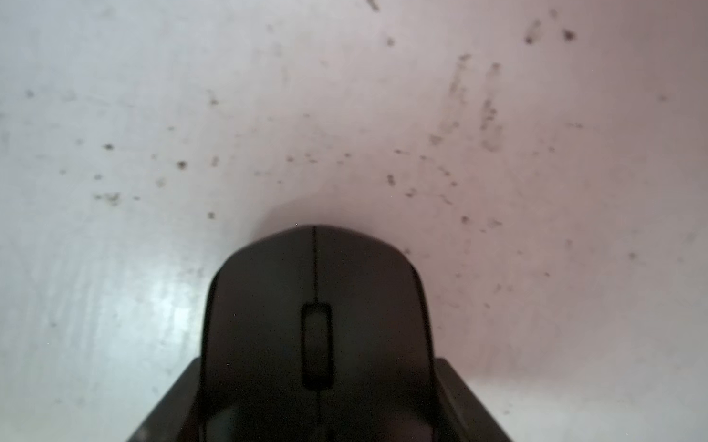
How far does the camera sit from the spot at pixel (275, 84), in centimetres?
7.8

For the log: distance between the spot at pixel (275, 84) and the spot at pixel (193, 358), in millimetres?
79

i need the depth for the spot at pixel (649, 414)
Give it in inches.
4.8

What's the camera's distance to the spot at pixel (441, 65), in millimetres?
81

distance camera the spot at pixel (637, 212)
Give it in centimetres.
9.9

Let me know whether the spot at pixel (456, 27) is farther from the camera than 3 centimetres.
Yes

